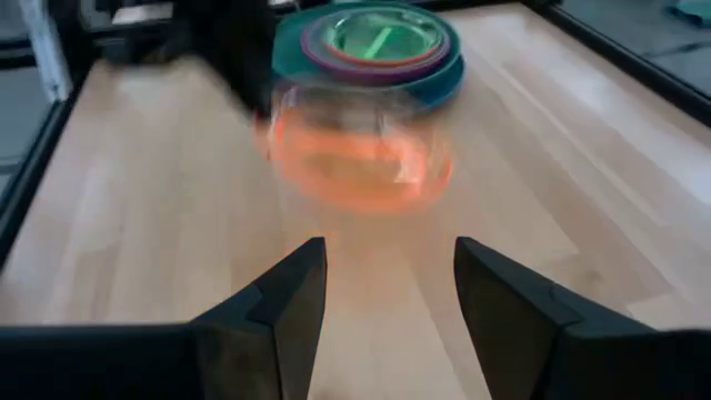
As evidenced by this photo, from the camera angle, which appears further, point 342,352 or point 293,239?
point 293,239

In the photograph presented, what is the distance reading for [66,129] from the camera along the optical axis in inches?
16.52

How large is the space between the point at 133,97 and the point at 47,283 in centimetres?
26.8

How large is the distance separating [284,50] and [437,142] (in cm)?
22.8

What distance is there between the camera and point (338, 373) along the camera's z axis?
0.235 meters

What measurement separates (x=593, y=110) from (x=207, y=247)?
44.2 cm

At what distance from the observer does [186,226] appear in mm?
319

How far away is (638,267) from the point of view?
0.281 meters

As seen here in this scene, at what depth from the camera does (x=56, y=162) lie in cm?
38.1

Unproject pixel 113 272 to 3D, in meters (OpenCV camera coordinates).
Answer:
(-0.195, 0.057, 0.289)

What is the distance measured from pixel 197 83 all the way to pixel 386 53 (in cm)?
25.1

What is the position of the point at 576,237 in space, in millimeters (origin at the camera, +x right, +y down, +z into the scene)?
(185, 30, 302)

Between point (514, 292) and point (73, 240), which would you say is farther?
point (73, 240)

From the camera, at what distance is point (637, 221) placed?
31.1 centimetres

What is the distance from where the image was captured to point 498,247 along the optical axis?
0.297m

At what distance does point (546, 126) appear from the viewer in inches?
15.76

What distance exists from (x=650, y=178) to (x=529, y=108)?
0.463 ft

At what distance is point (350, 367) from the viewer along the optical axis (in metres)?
0.238

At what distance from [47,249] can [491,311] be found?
371 mm

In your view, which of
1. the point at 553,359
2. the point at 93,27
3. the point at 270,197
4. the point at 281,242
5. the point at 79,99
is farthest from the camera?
the point at 93,27

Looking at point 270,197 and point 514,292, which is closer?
point 514,292

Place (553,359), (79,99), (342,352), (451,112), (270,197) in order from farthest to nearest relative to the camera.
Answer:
1. (79,99)
2. (451,112)
3. (270,197)
4. (342,352)
5. (553,359)

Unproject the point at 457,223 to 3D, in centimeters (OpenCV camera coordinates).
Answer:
(8.8, 1.9, 31.3)
